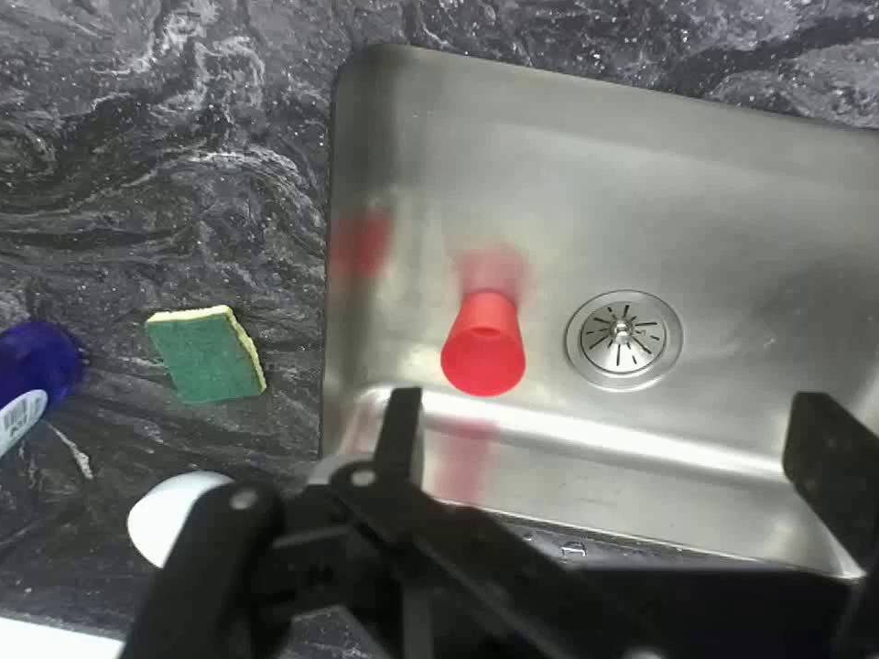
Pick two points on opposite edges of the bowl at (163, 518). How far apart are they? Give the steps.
Physical span ≈ 9.5 cm
Opposite edges: (137, 549), (199, 471)
Span in the image = √((199 − 137)² + (549 − 471)²) = 100 px
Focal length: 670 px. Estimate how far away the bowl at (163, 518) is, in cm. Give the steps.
Depth = focal length × physical span ÷ span in the image = 670 × 9.5 ÷ 100 = 63.6 cm
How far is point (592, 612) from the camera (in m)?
0.076
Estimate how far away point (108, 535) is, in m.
0.680
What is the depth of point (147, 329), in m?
0.525
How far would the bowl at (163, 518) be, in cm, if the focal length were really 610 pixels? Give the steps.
Depth = focal length × physical span ÷ span in the image = 610 × 9.5 ÷ 100 = 58.0 cm
